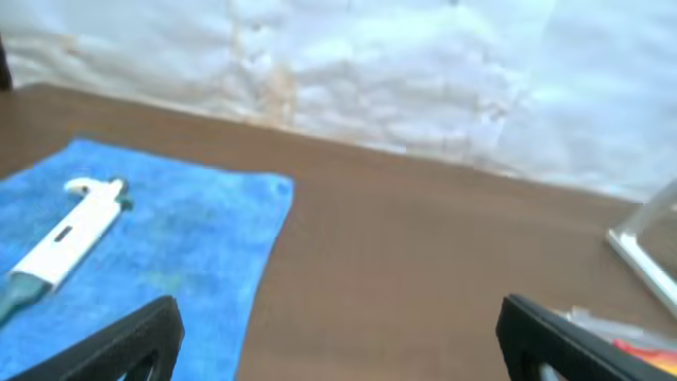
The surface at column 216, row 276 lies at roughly 0.305 meters from the camera.
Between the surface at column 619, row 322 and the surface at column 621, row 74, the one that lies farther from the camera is the surface at column 621, row 74.
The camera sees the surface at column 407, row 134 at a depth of 0.608 meters.
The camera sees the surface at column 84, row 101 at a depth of 0.570 meters.
